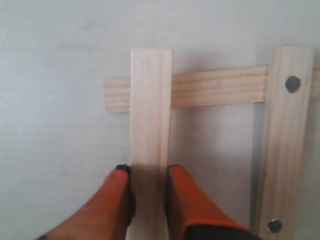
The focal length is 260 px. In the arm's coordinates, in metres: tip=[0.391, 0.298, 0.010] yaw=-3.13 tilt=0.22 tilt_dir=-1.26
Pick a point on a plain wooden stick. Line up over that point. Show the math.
Plain wooden stick: at (150, 106)
Spot straight below the gripper: (149, 184)
Gap right in the image ≈ -0.001 m
Gap up in the image ≈ 0.037 m
Image right, in the arm's axes = (cos(yaw), sin(yaw)) = (cos(-3.13), sin(-3.13)) = (-1.000, -0.012)
Image up, in the arm's axes = (-sin(yaw), cos(yaw)) = (0.012, -1.000)
Move = gap right × image right + gap up × image up = -0.001 × (-1.000, -0.012) + 0.037 × (0.012, -1.000) = (0.001, -0.037) m
Goal = tip + move = (0.391, 0.298) + (0.001, -0.037) = (0.392, 0.261) m
Distance to move = √(0.001² + (-0.037)²) = 0.037 m
Already lined up (within 0.02 m)? 0.037 ≥ 0.02, so no
